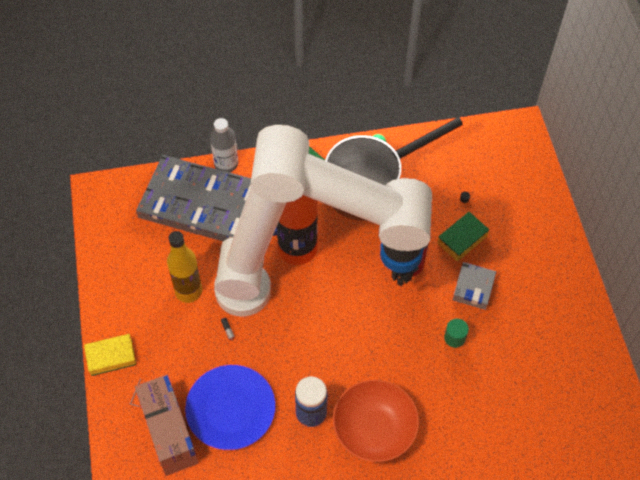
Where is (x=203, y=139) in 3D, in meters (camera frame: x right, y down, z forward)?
(-0.384, -0.331, 3.308)

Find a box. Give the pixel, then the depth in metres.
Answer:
(474, 285), 2.162 metres

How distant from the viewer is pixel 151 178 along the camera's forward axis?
2291 millimetres

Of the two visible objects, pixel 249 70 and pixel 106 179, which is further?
pixel 249 70

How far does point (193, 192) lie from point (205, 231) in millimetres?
103

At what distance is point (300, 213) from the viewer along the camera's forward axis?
2.031 m

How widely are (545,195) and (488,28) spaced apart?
1.403 metres

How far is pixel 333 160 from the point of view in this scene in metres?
2.297

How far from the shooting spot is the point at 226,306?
2131mm

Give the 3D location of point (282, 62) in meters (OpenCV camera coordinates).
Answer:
(-0.130, -0.614, 3.472)

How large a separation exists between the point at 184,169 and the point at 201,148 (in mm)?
999

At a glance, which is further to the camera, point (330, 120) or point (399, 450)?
point (330, 120)

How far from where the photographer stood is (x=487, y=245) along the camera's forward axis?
2245 millimetres

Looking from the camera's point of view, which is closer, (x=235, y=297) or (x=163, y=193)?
(x=235, y=297)

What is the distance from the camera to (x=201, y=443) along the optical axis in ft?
6.604

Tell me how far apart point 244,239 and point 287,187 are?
244 mm

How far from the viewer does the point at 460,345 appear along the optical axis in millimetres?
2112

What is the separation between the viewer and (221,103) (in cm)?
338.2
